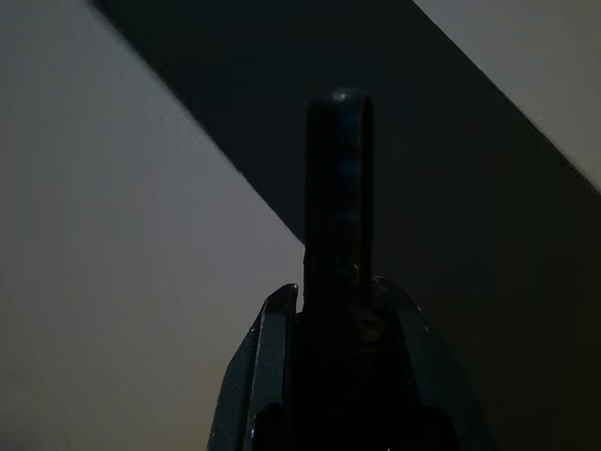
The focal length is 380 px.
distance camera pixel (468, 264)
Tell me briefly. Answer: The depth of pixel (468, 264) is 339 mm.
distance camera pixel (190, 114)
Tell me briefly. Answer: The depth of pixel (190, 114) is 362 mm.
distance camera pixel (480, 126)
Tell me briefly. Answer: The depth of pixel (480, 126) is 363 mm.
